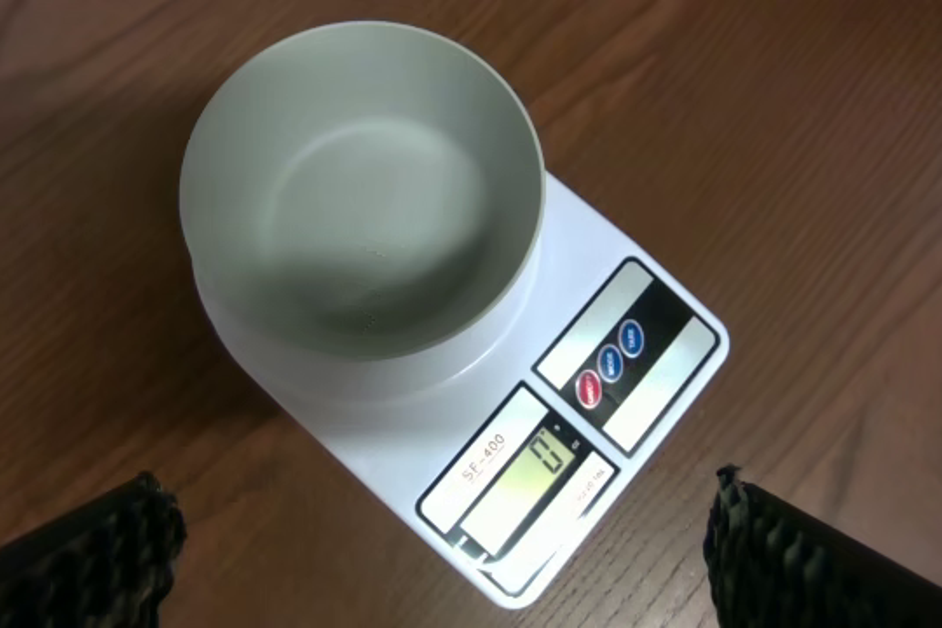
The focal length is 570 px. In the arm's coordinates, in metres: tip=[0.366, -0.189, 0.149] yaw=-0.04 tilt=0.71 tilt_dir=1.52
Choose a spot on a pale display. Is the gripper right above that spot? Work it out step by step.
Pale display: pixel (543, 459)
Where the gripper would land: (438, 483)
Offset right in the picture ≈ 0.043 m
Offset up in the picture ≈ 0.009 m
Picture right, in the arm's axes = (cos(yaw), sin(yaw)) = (cos(-0.04), sin(-0.04)) = (0.999, -0.040)
Picture up, in the arm's axes = (-sin(yaw), cos(yaw)) = (0.040, 0.999)
Move = offset right * picture right + offset up * picture up = 0.043 * (0.999, -0.040) + 0.009 * (0.040, 0.999) = (0.043, 0.007) m
Target = tip + move = (0.366, -0.189) + (0.043, 0.007) = (0.409, -0.182) m
Length of the move = sqrt(0.043^2 + 0.007^2) = 0.044 m
Lined up (within 0.02 m)? 0.044 >= 0.02, so no
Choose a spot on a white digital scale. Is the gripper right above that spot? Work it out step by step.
White digital scale: pixel (498, 430)
Where the gripper would land: (438, 483)
Offset right in the picture ≈ 0.024 m
Offset up in the picture ≈ 0.021 m
Picture right, in the arm's axes = (cos(yaw), sin(yaw)) = (cos(-0.04), sin(-0.04)) = (0.999, -0.040)
Picture up, in the arm's axes = (-sin(yaw), cos(yaw)) = (0.040, 0.999)
Move = offset right * picture right + offset up * picture up = 0.024 * (0.999, -0.040) + 0.021 * (0.040, 0.999) = (0.025, 0.020) m
Target = tip + move = (0.366, -0.189) + (0.025, 0.020) = (0.391, -0.169) m
Length of the move = sqrt(0.025^2 + 0.020^2) = 0.032 m
Lined up (within 0.02 m)? 0.032 >= 0.02, so no
